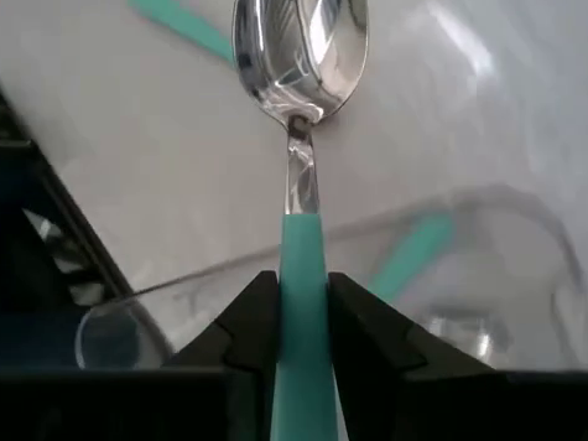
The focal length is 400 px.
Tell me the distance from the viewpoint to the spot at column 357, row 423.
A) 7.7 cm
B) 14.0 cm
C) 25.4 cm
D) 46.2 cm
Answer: A) 7.7 cm
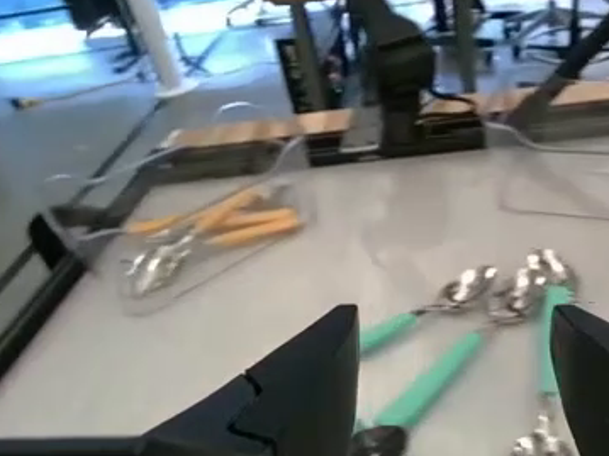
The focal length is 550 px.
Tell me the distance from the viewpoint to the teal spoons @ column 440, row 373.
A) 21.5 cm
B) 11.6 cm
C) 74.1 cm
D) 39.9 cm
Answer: D) 39.9 cm
